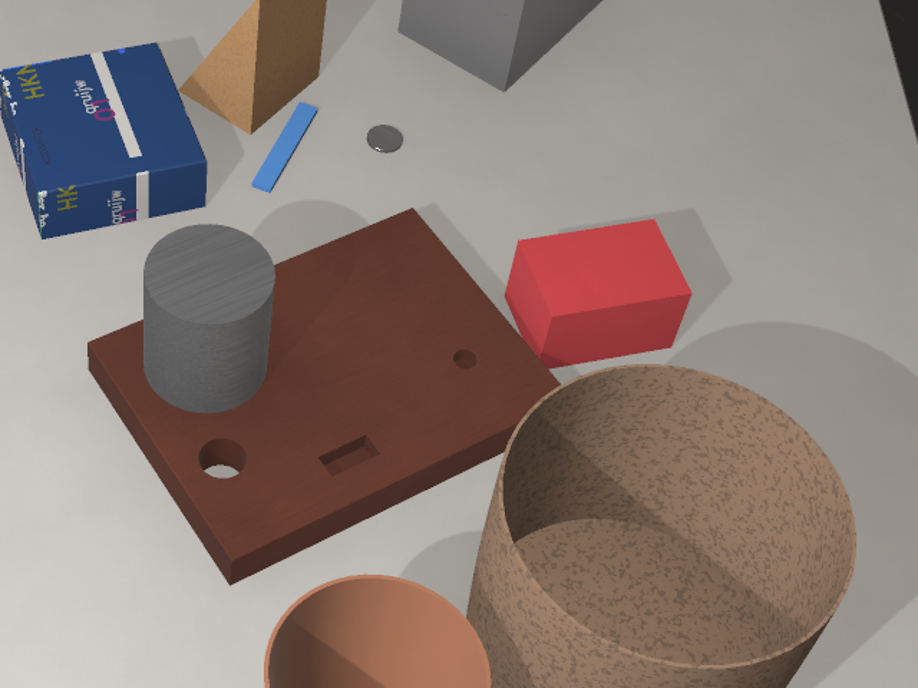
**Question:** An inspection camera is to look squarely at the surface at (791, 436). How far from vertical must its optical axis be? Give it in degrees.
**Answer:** 90

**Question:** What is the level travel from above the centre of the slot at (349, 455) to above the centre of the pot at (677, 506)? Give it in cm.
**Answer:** 13

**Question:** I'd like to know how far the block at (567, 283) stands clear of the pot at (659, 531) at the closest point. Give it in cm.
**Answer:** 8

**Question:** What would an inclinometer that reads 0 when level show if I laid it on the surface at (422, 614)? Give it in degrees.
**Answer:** 82

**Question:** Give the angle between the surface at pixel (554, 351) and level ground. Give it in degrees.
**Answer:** 90

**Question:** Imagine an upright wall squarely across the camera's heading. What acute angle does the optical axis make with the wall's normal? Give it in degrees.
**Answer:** 51

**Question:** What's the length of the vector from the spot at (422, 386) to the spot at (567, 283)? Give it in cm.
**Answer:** 8

